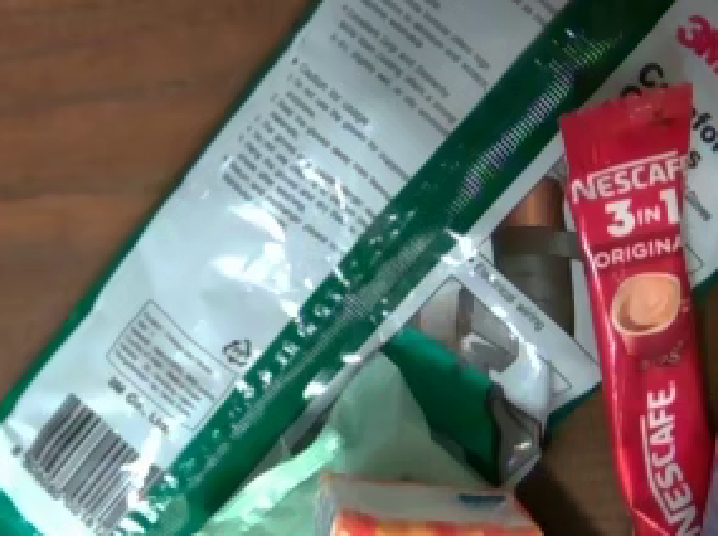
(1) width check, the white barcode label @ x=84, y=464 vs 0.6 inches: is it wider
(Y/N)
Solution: Y
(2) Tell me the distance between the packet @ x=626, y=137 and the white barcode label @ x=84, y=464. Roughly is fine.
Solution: I'd say 7 inches.
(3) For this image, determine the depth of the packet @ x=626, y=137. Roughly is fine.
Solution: Around 8 inches.
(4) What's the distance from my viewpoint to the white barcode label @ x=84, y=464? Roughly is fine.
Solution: Maybe 10 inches.
